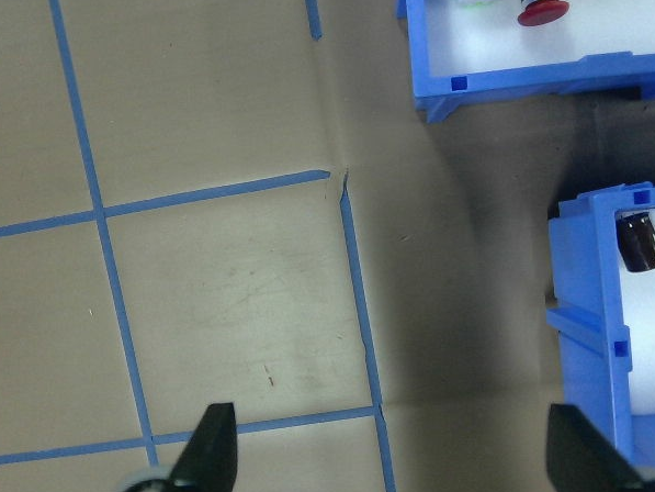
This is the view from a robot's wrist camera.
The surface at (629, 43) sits 0.424 m from the camera.
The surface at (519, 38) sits 0.430 m from the camera.
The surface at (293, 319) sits 0.495 m from the camera.
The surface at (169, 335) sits 0.509 m from the camera.
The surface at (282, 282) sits 0.492 m from the camera.
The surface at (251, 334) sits 0.501 m from the camera.
